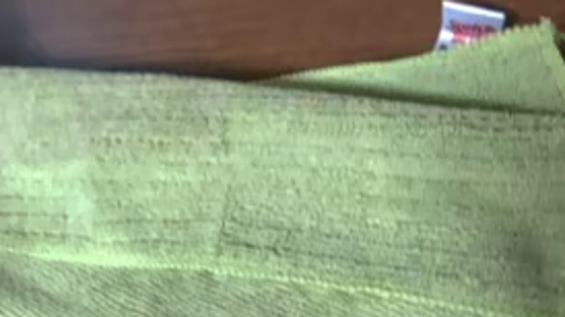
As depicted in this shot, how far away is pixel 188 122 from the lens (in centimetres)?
24.2

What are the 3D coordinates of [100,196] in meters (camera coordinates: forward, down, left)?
(0.255, 0.015, 0.067)

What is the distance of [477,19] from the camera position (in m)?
0.223

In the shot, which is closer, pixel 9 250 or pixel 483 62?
pixel 483 62

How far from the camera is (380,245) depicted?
0.663 ft

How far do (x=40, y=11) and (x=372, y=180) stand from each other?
8.55 inches

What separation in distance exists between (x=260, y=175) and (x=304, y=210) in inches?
0.78

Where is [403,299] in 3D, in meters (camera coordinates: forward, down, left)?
(0.197, 0.043, -0.037)

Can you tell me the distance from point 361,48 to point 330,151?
0.165 ft

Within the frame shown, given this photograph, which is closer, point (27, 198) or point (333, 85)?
point (333, 85)

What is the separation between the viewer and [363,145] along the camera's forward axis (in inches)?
8.24

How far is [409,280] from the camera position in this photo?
0.641 ft

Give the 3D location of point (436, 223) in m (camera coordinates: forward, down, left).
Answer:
(0.195, 0.019, -0.046)

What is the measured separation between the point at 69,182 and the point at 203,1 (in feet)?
0.308

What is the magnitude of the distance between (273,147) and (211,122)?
27 mm

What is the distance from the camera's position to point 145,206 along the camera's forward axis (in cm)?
24.3

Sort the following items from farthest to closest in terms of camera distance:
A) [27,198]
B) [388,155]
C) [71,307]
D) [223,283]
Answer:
1. [27,198]
2. [71,307]
3. [223,283]
4. [388,155]

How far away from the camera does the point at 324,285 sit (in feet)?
0.687

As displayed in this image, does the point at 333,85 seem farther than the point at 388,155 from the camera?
Yes

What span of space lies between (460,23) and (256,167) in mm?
85

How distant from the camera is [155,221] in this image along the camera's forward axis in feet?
0.786

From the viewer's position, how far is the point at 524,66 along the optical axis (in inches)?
7.92

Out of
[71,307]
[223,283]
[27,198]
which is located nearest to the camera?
[223,283]
